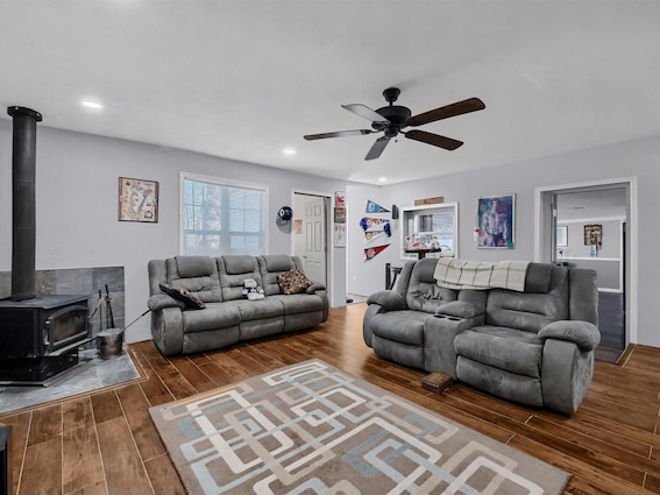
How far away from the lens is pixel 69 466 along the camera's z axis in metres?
1.80

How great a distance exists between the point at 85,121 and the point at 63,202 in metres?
0.94

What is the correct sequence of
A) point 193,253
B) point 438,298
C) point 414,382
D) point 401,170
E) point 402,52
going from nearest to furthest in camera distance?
point 402,52, point 414,382, point 438,298, point 193,253, point 401,170

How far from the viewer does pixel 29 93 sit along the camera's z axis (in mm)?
2788

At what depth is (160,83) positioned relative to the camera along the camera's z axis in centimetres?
263

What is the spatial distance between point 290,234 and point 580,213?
8760 millimetres

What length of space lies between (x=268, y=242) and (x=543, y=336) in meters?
3.94

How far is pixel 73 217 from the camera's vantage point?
3.68m

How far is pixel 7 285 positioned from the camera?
333 centimetres

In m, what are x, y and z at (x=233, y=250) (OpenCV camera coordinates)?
(-1.50, 0.05, 5.03)

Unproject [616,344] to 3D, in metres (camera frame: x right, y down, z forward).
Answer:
(3.55, 1.20, 4.01)

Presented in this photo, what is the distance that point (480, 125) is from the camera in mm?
3511

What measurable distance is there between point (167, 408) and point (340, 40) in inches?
112

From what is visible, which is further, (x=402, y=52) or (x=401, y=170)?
(x=401, y=170)

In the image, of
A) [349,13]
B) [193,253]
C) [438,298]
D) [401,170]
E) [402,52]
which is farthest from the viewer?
[401,170]

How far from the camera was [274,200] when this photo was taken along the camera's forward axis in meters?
5.37

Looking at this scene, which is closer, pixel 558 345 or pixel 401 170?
pixel 558 345

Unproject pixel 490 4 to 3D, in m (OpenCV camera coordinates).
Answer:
(0.87, -1.32, 1.75)

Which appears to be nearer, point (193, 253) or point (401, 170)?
point (193, 253)

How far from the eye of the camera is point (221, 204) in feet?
16.1

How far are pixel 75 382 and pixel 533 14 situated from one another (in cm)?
434

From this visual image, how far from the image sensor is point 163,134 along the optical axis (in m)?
3.80

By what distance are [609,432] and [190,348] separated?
359cm
